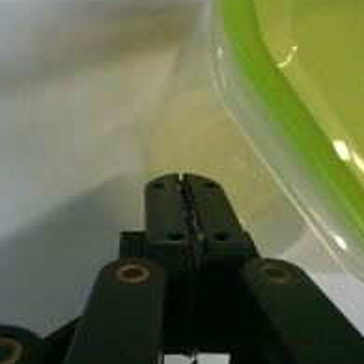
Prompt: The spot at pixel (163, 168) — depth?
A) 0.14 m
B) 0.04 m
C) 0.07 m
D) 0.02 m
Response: A

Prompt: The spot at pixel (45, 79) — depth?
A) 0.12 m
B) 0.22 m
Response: A

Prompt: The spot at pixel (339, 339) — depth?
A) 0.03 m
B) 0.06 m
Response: B

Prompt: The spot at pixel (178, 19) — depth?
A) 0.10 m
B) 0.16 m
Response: B

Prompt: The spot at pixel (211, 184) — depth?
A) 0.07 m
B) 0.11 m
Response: B

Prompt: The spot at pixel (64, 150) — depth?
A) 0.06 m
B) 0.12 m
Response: B

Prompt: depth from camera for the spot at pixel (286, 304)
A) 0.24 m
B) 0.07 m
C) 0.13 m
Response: B

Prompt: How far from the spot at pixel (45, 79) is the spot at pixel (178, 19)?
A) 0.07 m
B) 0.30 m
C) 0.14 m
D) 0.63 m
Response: A

